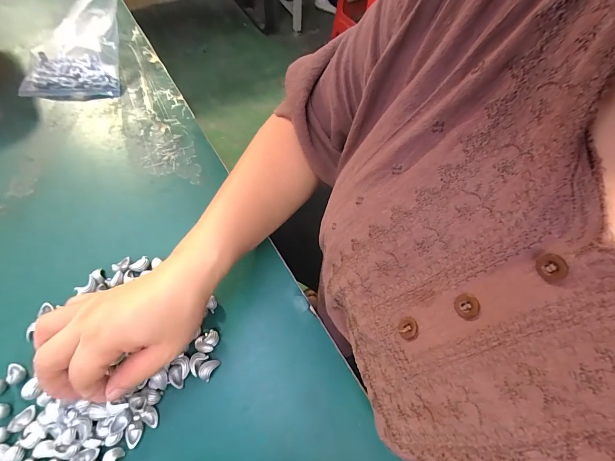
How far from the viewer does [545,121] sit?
13.9 cm

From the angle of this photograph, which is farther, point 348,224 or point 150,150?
point 150,150

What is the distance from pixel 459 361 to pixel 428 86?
0.16m

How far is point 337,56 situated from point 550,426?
0.28 meters

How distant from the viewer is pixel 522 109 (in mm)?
149

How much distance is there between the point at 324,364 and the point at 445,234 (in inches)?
7.35

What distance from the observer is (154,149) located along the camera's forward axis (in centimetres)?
40.2

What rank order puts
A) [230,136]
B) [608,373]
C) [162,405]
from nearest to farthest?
[608,373], [162,405], [230,136]

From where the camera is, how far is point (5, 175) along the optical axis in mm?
375

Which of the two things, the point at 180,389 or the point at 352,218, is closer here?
the point at 352,218

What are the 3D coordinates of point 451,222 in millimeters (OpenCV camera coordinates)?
(83, -5, 173)

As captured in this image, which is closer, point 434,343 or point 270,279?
point 434,343

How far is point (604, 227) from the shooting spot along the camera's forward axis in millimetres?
129

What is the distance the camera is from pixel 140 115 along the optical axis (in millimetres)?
426

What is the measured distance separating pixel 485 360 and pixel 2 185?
0.53 meters

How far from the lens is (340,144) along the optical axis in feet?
0.91

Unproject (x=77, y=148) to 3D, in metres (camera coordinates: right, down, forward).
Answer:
(-0.303, -0.108, 0.394)

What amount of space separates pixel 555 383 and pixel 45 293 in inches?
16.70

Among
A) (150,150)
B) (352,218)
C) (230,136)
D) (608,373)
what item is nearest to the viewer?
(608,373)

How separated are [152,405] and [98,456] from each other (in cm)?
4.9

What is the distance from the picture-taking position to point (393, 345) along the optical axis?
18.7cm

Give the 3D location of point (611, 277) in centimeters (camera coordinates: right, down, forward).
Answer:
(12.6, 1.9, 12.4)

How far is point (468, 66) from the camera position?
0.17 meters
